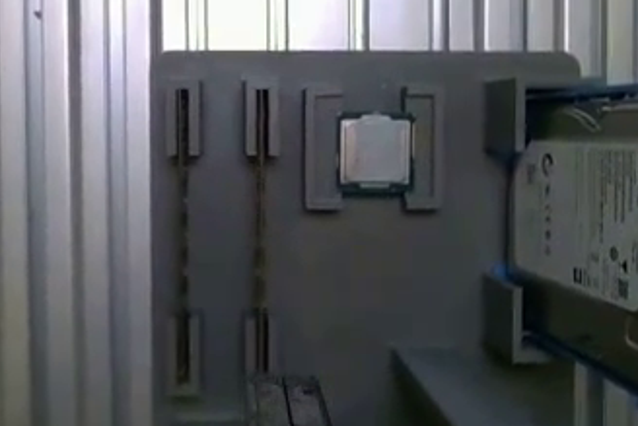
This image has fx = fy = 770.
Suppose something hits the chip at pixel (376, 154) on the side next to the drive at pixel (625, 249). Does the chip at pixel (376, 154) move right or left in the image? left
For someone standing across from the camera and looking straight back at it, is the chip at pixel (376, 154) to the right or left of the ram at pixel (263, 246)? left
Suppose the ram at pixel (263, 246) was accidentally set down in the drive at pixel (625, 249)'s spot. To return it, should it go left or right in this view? left
